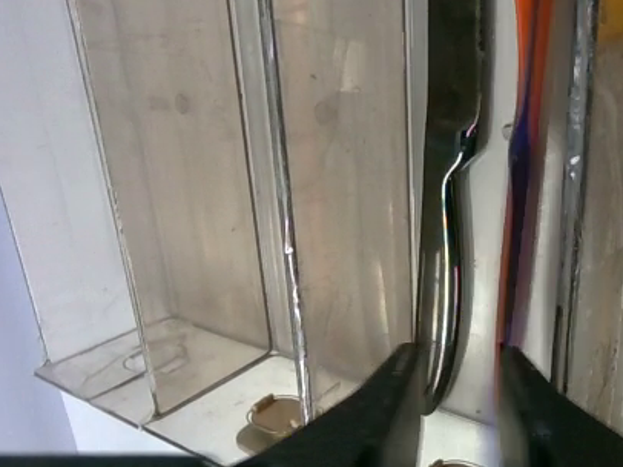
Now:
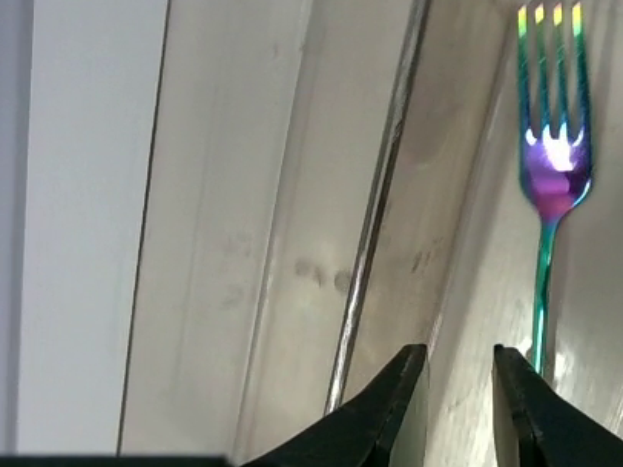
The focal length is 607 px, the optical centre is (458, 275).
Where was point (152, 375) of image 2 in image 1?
[98, 243]
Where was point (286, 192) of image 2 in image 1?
[122, 41]
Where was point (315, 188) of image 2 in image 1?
[138, 28]
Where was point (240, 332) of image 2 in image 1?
[134, 181]
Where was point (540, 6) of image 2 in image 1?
out of view
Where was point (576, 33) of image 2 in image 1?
out of view
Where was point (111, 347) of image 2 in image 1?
[69, 231]
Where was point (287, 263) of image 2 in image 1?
[143, 105]
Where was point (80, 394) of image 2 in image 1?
[64, 279]
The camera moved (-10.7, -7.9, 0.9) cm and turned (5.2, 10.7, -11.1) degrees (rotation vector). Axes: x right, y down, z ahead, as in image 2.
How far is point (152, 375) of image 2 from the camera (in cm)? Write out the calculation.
In image 1: (98, 243)
Lens distortion: small
Without the rotation = (98, 243) rotated by (-5.2, -10.7, 11.1) degrees = (-63, 207)
Shift in x = -63 − 152 = -215 px
Pixels from centre = -63 − 458 = -521 px
Depth = (focal length × move right − pixels from centre × move ahead) / shift = (607 × (-10.7) − (-521) × 0.9) / (-215) = (-6494.9 − (-468.9)) / (-215) = -6026 / (-215) = 28.0 cm
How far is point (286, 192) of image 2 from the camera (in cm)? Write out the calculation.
In image 1: (122, 41)
Lens distortion: small
Without the rotation = (122, 41) rotated by (-5.2, -10.7, 11.1) degrees = (26, 2)
Shift in x = 26 − 286 = -260 px
Pixels from centre = 26 − 458 = -432 px
Depth = (focal length × move right − pixels from centre × move ahead) / shift = (607 × (-10.7) − (-432) × 0.9) / (-260) = (-6494.9 − (-388.8)) / (-260) = -6106.1 / (-260) = 23.5 cm
